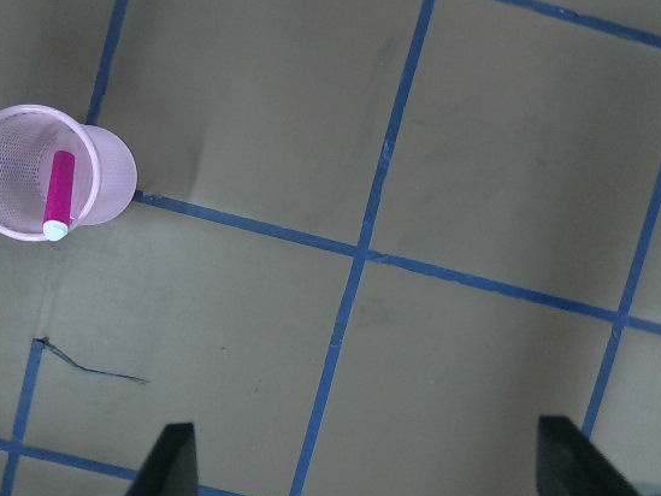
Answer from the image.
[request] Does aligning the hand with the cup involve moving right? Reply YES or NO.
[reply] NO
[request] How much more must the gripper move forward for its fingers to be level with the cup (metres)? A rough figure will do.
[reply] 0.30
